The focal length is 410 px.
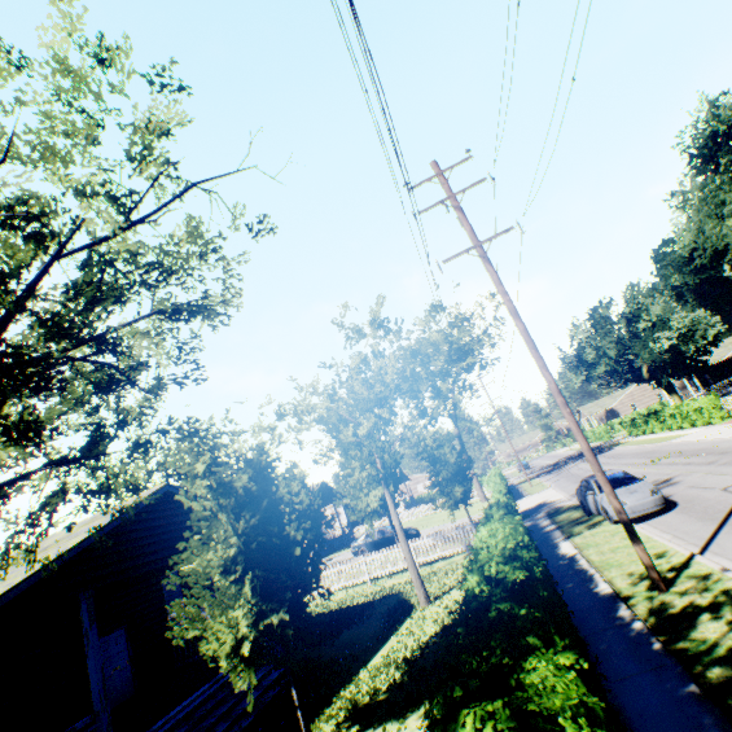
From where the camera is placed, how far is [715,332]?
34.1 meters

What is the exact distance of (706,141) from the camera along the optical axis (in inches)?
2313

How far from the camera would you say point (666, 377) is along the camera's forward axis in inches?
1402

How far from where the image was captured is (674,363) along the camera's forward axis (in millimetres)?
36854

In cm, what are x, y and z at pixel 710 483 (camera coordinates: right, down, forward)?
(1299, 445, 1507)

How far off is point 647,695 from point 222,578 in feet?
22.5

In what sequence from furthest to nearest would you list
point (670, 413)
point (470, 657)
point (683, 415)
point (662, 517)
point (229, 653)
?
1. point (670, 413)
2. point (683, 415)
3. point (662, 517)
4. point (229, 653)
5. point (470, 657)

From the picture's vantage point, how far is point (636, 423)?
45.0 m

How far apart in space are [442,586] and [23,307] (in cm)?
1666

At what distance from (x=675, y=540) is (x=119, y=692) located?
60.6ft

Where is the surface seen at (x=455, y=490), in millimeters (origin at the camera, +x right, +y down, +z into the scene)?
(4959, 6844, 22568)

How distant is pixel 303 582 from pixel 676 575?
803 cm

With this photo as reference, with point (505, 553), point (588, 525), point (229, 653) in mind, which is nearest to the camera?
point (229, 653)

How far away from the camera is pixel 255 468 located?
8823 millimetres

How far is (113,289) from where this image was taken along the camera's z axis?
4881 mm

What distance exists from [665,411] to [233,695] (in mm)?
39398

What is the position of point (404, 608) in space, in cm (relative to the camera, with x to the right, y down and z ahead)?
(150, 912, 1554)

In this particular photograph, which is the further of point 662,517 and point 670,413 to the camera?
point 670,413

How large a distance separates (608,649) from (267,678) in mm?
10151

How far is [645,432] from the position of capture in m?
43.7

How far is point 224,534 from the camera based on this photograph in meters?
7.77

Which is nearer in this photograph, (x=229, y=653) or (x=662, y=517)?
(x=229, y=653)
